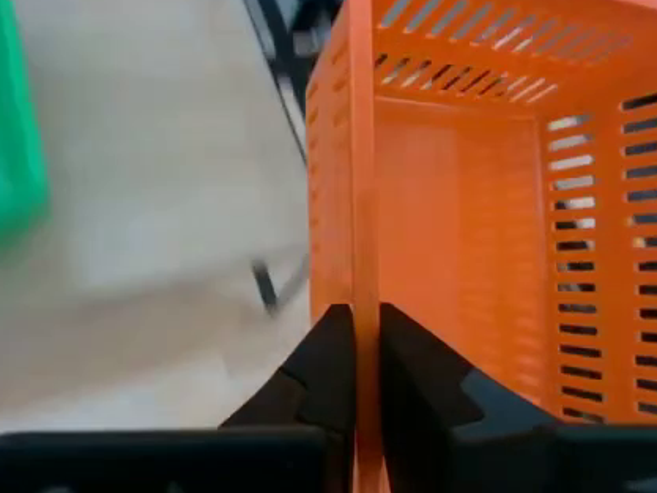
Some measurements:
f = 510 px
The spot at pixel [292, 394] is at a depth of 3 in.
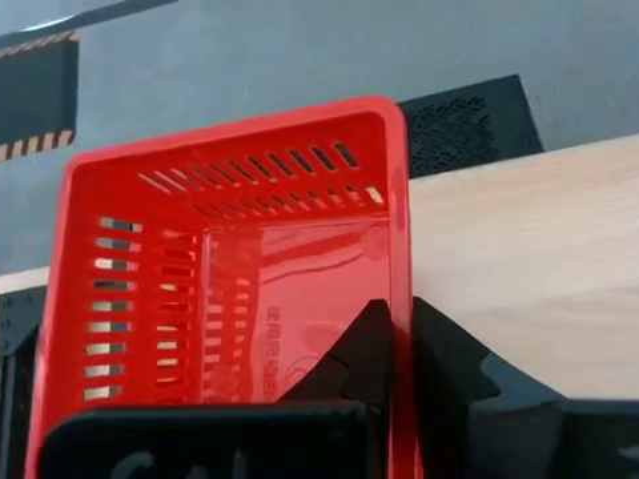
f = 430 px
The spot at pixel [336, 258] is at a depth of 6 in.
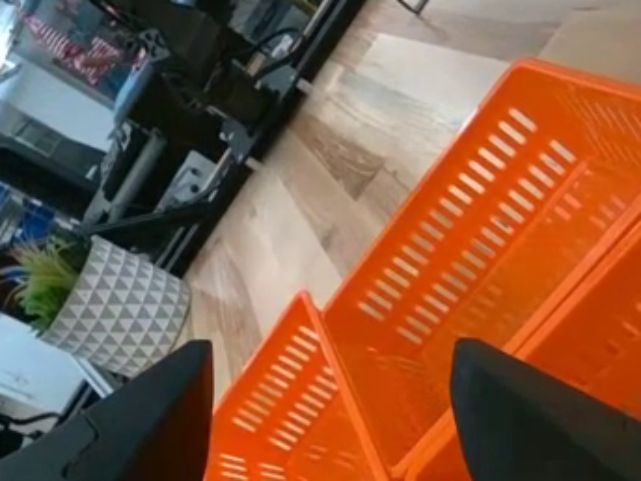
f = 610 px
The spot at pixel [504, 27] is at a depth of 17 in.
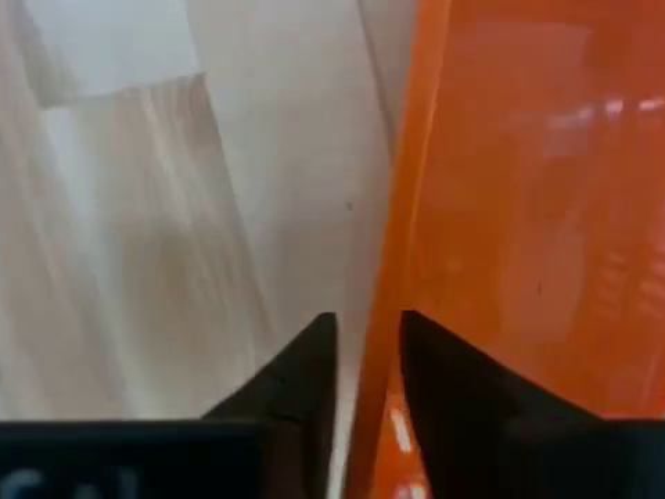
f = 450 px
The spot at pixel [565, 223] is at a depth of 5 in.
